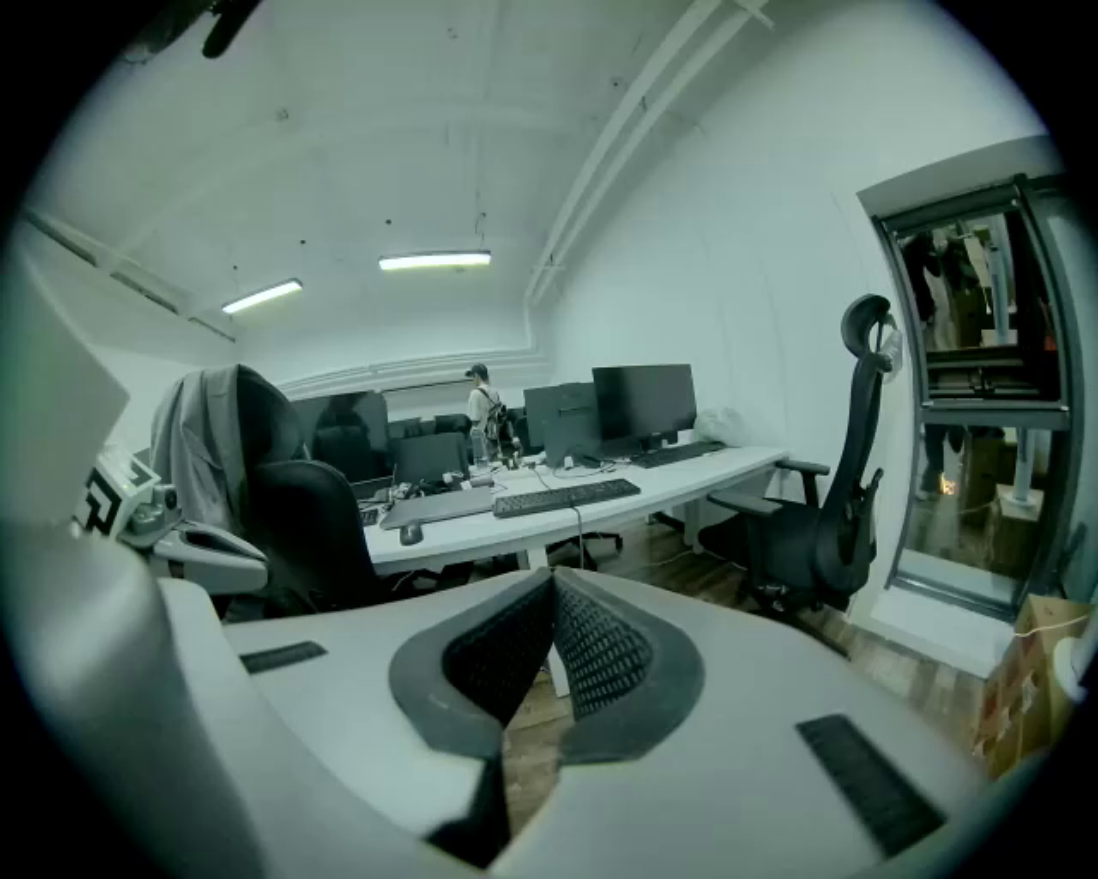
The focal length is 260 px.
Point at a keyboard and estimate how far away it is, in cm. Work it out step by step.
Pixel: (567, 495)
Edge pixels: (492, 508), (636, 486)
Size in the image = √((636 − 492)² + (508 − 486)²) = 146 px
Actual size ≈ 45.0 cm
Depth = focal length × actual size / size in the image = 260 × 45.0 / 146 = 80.1 cm
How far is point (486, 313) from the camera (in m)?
3.50
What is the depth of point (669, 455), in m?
1.13
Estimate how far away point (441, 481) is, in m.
1.05
